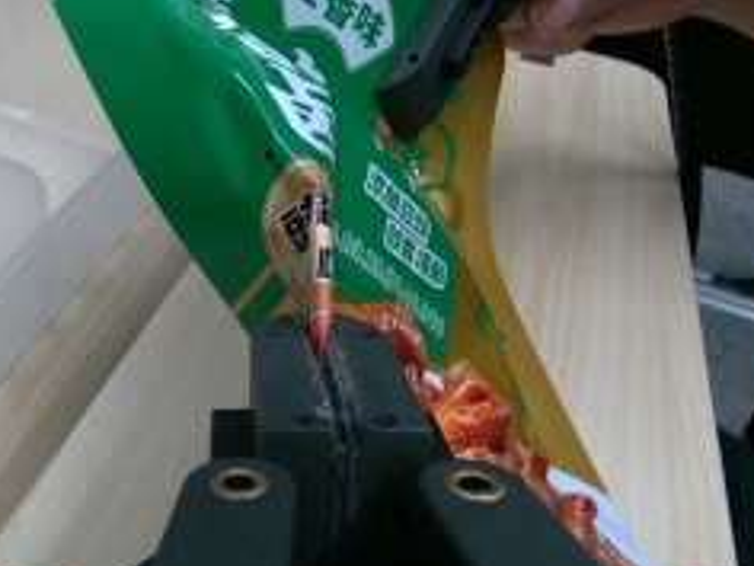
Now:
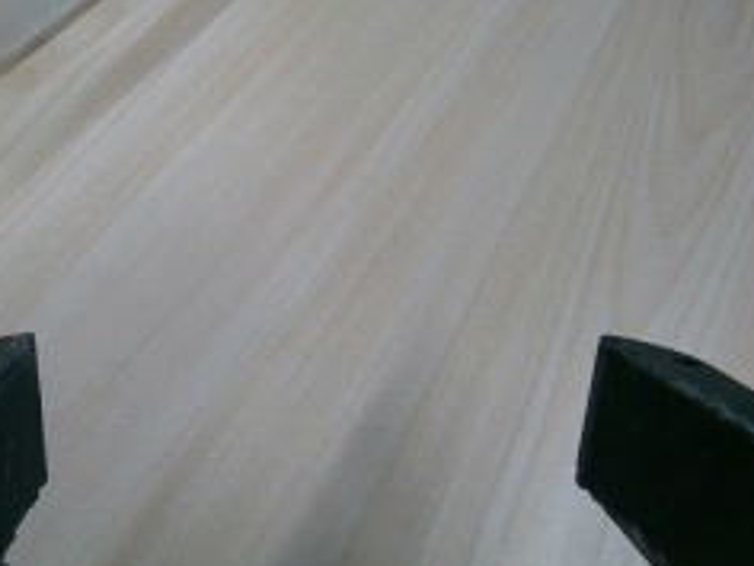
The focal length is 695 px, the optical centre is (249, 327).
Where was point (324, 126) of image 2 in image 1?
hidden
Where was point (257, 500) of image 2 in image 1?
out of view
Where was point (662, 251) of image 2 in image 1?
out of view
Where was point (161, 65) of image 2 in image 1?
[26, 495]
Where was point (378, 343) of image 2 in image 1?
out of view
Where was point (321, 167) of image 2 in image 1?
out of view
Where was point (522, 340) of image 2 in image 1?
out of view
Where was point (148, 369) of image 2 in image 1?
out of view
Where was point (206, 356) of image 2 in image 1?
out of view
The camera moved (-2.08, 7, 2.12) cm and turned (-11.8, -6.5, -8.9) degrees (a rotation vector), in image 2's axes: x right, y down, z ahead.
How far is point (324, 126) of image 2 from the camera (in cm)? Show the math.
Same point in image 1: hidden, so can't triangulate
Depth by eye ≈ 18.8 cm
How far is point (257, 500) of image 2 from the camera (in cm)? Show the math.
Same point in image 1: out of view, so can't triangulate
Depth by eye ≈ 13.5 cm
